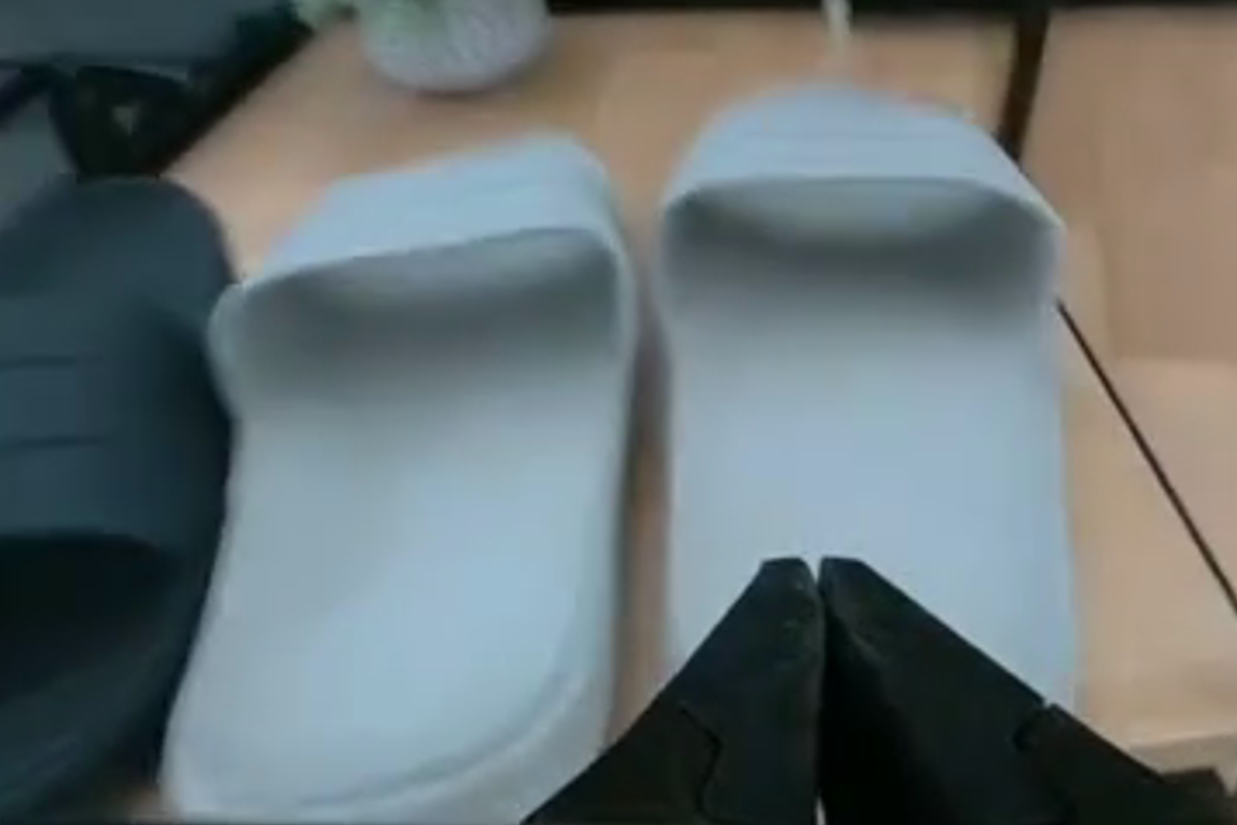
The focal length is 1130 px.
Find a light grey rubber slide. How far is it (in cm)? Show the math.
Pixel: (420, 344)
Edges: (233, 467), (620, 494)
Span in the image = sqrt((620 - 233)^2 + (494 - 467)^2) = 388 px
Physical span ≈ 9.2 cm
Distance from the camera = focal length * physical span / span in the image = 1130 * 9.2 / 388 = 26.8 cm
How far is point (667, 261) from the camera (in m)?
0.29
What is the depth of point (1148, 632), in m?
0.24
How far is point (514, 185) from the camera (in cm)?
31.3
